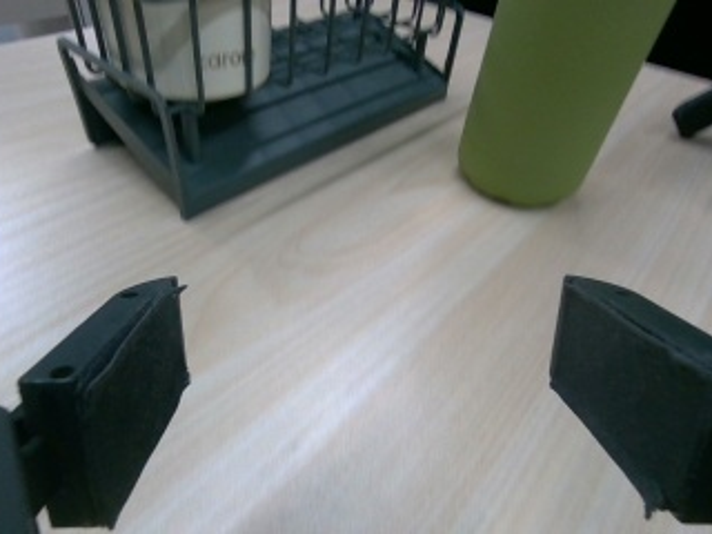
Q: Is point <3, 52> farther from the camera than the bottle seen at <557, 94>?
A: yes
Q: Is point <361, 107> farther from the camera than point <559, 421>?
A: yes
Q: Is point <21, 81> farther from the camera than point <528, 110>?
A: yes
Q: Would you say point <532, 305> sits under 30 cm away from the camera?
A: yes
Q: What distance separates point <541, 294> from the camera, in cm?
A: I'd say 21.8 cm.
Q: How far is point <532, 305> away from the bottle seen at <557, 94>, in cm?
A: roughly 9.5 cm
